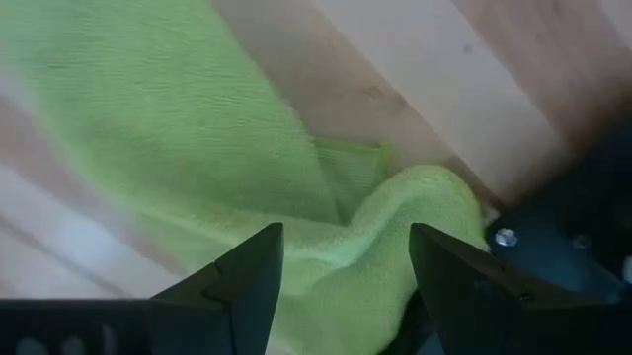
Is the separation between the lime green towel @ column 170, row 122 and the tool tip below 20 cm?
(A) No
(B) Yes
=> B
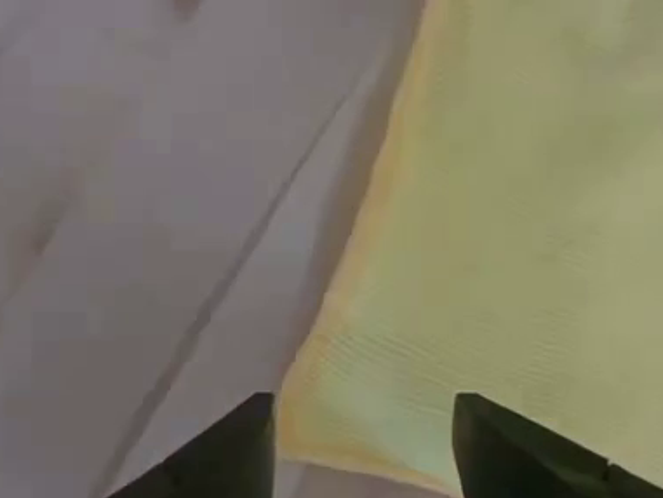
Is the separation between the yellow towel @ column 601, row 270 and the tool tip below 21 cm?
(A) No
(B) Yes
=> B
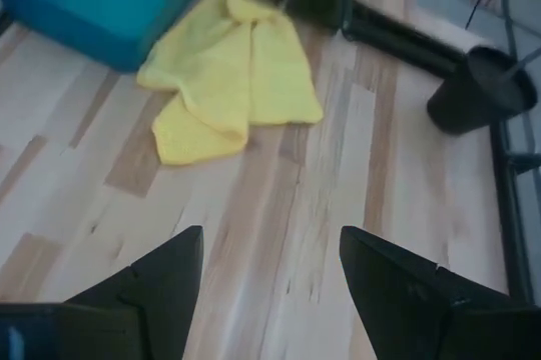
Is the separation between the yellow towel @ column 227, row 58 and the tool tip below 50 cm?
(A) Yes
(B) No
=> A
